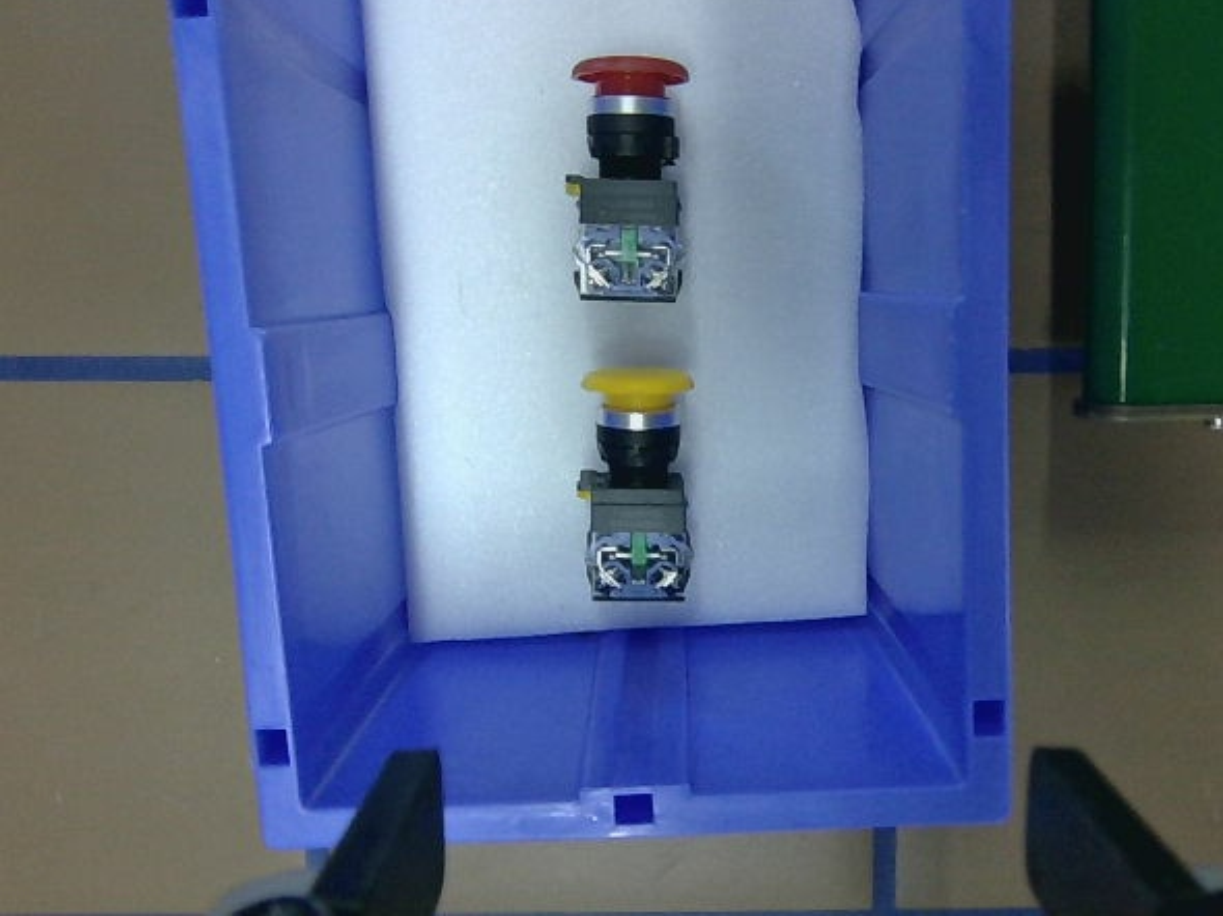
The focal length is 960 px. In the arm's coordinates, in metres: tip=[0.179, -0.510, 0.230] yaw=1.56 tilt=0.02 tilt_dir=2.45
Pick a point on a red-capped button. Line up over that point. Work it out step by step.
Red-capped button: at (614, 75)
Where the gripper would land: (699, 526)
Gap right in the picture ≈ -0.025 m
Gap up in the picture ≈ 0.153 m
Picture right, in the arm's axes = (cos(yaw), sin(yaw)) = (cos(1.56), sin(1.56)) = (0.011, 1.000)
Picture up, in the arm's axes = (-sin(yaw), cos(yaw)) = (-1.000, 0.011)
Move = gap right × picture right + gap up × picture up = -0.025 × (0.011, 1.000) + 0.153 × (-1.000, 0.011) = (-0.153, -0.023) m
Target = tip + move = (0.179, -0.510) + (-0.153, -0.023) = (0.026, -0.533) m
Distance to move = √((-0.153)² + (-0.023)²) = 0.155 m
Lined up before moving (within 0.02 m)? 0.155 ≥ 0.02, so no
